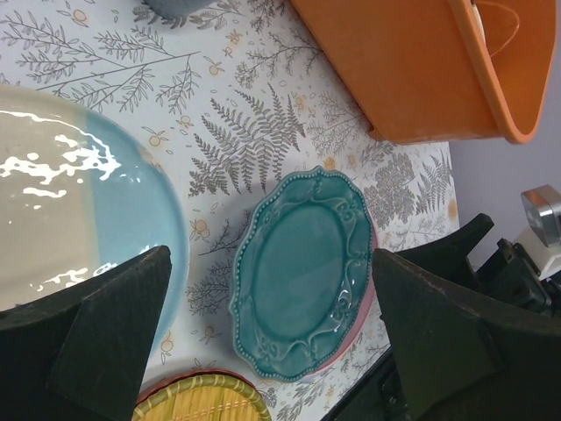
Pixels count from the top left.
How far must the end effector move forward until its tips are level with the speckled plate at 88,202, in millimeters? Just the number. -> 67
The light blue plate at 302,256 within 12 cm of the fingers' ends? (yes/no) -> No
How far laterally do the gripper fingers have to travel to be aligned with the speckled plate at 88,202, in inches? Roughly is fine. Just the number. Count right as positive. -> -5
